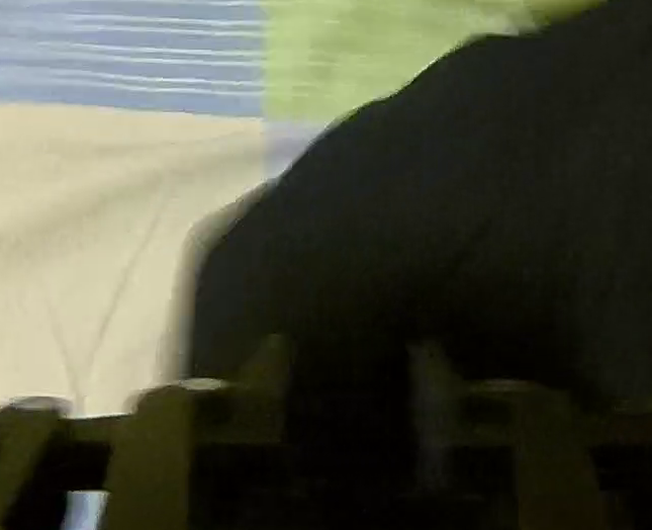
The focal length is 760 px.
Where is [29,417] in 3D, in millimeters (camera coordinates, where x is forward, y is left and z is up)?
(94, 40, -21)

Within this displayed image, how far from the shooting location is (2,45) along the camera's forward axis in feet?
1.013

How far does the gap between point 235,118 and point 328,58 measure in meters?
0.052

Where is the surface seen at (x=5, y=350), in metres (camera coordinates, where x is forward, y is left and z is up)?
(0.274, 0.125, -0.035)

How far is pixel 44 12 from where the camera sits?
0.316 m

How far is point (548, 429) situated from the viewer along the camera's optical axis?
3.61 inches

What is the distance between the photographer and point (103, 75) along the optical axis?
1.022 feet

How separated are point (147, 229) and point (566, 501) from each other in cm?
24.4

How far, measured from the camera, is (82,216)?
0.962 feet

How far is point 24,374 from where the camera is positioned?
0.273 m

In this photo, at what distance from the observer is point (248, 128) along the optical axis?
12.36 inches

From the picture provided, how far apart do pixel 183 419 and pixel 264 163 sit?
0.742 feet

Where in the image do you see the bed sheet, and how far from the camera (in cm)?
[19, 8], 31.5 cm

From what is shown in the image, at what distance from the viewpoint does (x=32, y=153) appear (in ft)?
0.975

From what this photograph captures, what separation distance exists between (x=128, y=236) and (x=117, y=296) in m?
0.025
